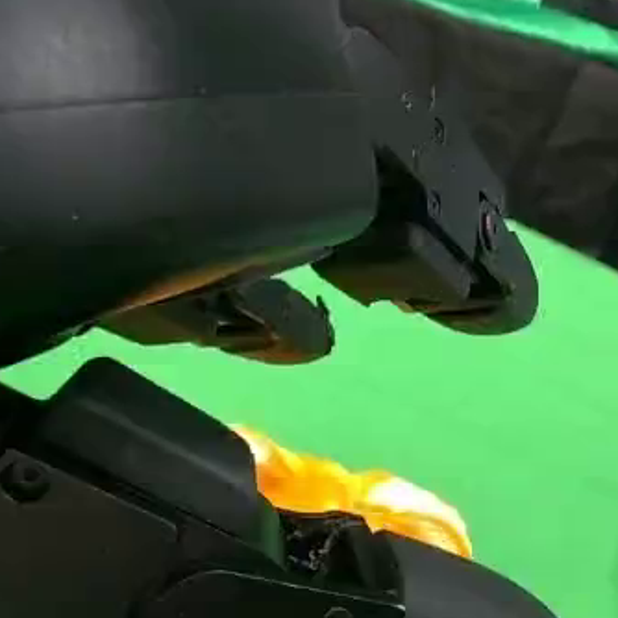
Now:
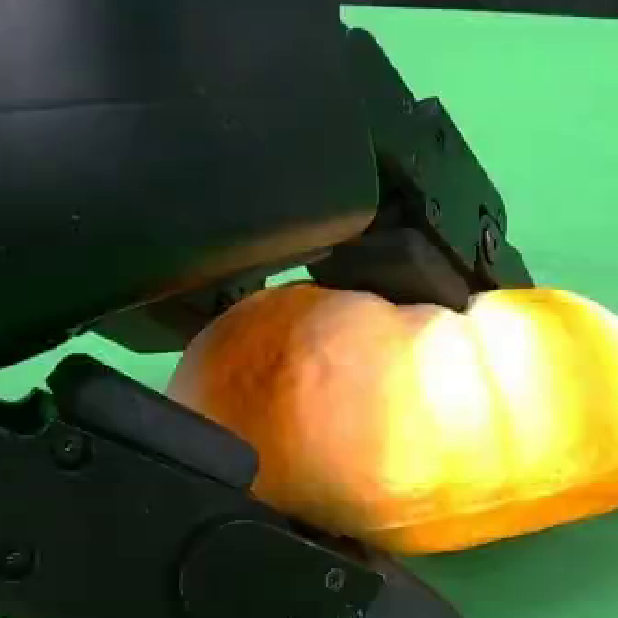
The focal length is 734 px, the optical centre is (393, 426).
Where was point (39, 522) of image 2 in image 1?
on the gripper
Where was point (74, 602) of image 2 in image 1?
on the gripper
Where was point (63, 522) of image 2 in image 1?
on the gripper
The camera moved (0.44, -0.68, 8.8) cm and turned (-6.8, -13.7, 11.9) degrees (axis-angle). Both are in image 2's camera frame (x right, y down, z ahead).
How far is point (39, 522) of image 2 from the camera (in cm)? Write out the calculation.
Match in image 1: it moves with the camera, so can't triangulate
Estimated depth: about 8.0 cm
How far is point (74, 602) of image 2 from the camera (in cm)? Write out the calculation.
Match in image 1: it moves with the camera, so can't triangulate
Estimated depth: about 8.3 cm
